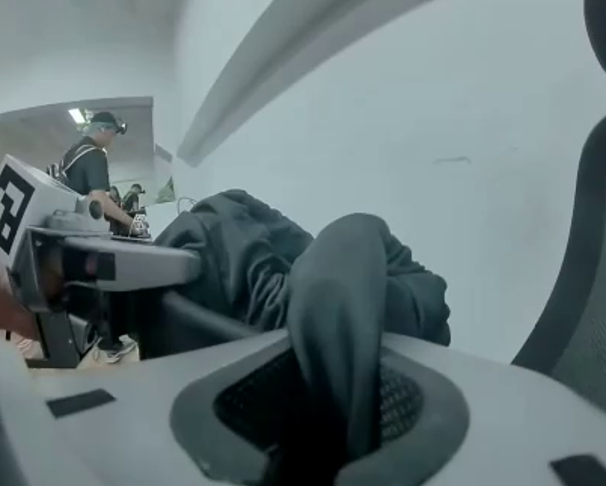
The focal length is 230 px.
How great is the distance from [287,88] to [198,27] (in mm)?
890

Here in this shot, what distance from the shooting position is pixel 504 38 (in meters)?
0.19

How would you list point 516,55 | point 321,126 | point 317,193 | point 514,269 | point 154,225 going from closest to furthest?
1. point 516,55
2. point 514,269
3. point 321,126
4. point 317,193
5. point 154,225

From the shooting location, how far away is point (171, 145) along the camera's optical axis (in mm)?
1867

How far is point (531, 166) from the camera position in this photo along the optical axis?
0.24 meters

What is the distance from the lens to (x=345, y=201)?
0.60 m

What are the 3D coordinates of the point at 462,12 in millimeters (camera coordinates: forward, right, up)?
(220, 273, 400)

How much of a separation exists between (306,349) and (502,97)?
1.458ft

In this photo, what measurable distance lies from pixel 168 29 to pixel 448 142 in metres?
2.88

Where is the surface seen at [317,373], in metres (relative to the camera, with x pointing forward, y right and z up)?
(0.094, 0.005, -0.057)

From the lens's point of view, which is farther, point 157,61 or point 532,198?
point 157,61

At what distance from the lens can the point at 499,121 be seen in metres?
0.26

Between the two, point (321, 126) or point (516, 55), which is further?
point (321, 126)

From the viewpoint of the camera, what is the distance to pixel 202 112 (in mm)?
1070

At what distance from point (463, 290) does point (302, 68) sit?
0.74 m

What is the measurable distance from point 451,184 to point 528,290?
0.24m

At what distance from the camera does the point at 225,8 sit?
1.953ft

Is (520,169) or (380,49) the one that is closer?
(520,169)

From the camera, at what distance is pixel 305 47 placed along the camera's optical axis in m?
0.54

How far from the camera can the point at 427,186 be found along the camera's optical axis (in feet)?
1.33

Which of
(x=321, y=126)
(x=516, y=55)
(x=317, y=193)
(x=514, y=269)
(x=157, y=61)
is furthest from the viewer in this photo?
(x=157, y=61)

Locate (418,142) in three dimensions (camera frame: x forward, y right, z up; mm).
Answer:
(388, 228, 196)

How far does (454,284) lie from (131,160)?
6.28 metres
